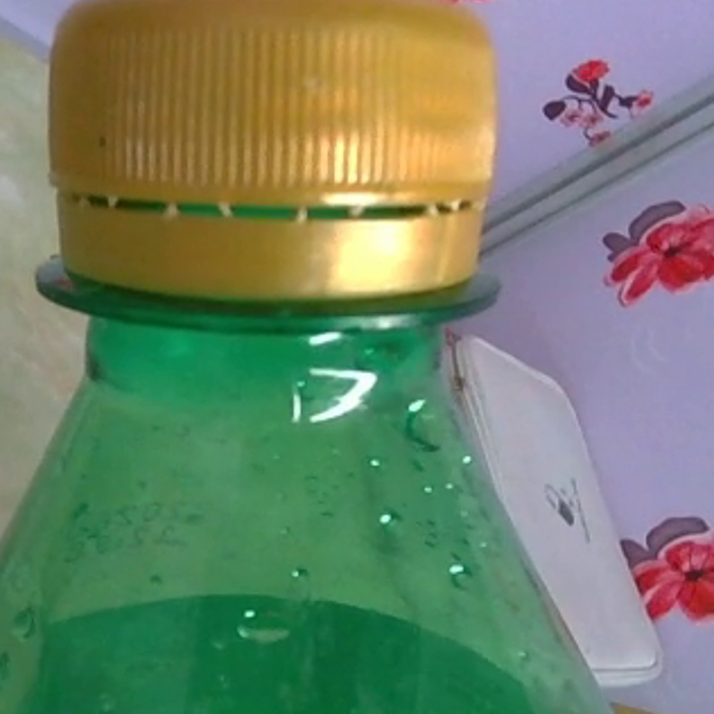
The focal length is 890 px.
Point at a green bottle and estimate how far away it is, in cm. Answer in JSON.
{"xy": [260, 701], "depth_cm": 5.7}
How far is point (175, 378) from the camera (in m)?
0.063
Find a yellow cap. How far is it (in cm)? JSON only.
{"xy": [265, 141], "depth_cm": 5.8}
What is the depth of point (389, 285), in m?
0.062
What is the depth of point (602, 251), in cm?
80.6
